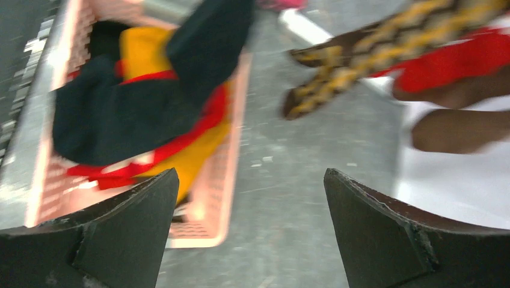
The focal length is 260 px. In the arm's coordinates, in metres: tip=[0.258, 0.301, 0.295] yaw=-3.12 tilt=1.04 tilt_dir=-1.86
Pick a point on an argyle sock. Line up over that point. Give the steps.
Argyle sock: at (372, 48)
Going straight down, the gripper lands at: (167, 167)
Gap right in the image ≈ 0.185 m
Gap up in the image ≈ 0.138 m
Image right, in the arm's axes = (cos(yaw), sin(yaw)) = (cos(-3.12), sin(-3.12)) = (-1.000, -0.022)
Image up, in the arm's axes = (-sin(yaw), cos(yaw)) = (0.022, -1.000)
Move = gap right * image right + gap up * image up = 0.185 * (-1.000, -0.022) + 0.138 * (0.022, -1.000) = (-0.182, -0.142) m
Target = tip + move = (0.258, 0.301) + (-0.182, -0.142) = (0.076, 0.159) m
Distance to move = sqrt((-0.182)^2 + (-0.142)^2) = 0.231 m
Lined up before moving (within 0.02 m)? 0.231 >= 0.02, so no
